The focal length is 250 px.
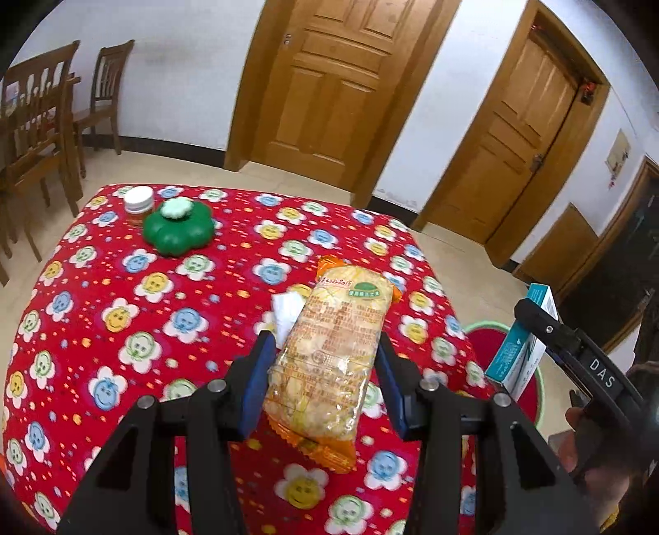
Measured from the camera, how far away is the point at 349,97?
1.295 m

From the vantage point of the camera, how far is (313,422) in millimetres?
85

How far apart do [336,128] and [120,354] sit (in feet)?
5.419

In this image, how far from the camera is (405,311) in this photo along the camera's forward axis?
30.0 cm

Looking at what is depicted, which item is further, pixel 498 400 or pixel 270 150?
pixel 270 150

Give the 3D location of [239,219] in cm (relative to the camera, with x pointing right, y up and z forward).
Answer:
(-11.7, 7.1, 32.3)

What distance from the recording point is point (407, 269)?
36.3 cm

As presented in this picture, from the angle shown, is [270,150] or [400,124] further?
[270,150]

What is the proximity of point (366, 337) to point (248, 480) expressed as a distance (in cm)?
14.6

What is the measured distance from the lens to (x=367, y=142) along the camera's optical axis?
148.4cm

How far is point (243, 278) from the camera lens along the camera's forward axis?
26.0cm

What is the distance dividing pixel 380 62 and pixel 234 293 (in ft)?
5.245

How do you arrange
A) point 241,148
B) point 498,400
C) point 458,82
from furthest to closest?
1. point 241,148
2. point 458,82
3. point 498,400

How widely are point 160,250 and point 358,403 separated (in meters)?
0.260

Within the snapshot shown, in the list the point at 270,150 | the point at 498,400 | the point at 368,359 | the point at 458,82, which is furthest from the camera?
the point at 270,150

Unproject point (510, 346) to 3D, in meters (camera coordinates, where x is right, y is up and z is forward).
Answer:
(0.142, -0.057, 0.152)

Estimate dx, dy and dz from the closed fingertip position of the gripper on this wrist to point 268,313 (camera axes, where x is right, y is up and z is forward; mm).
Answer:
(-57, -5, 111)

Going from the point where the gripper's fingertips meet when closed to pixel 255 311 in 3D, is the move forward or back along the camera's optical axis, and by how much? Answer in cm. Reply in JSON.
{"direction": "forward", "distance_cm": 10.8}

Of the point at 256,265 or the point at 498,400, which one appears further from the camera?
the point at 256,265

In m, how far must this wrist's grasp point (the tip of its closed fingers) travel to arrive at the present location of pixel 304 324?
0.024

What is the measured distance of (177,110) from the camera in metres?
1.179

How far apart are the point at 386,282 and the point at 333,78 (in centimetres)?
161.2

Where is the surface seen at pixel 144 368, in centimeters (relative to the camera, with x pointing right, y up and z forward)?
(-15.2, -8.0, 16.0)

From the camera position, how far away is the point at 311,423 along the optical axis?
3.33 inches

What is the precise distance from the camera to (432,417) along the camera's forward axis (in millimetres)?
60

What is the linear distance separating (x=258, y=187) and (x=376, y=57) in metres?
1.108

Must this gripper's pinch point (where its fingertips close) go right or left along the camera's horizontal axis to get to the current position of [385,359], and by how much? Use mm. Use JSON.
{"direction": "right", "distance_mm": 24}
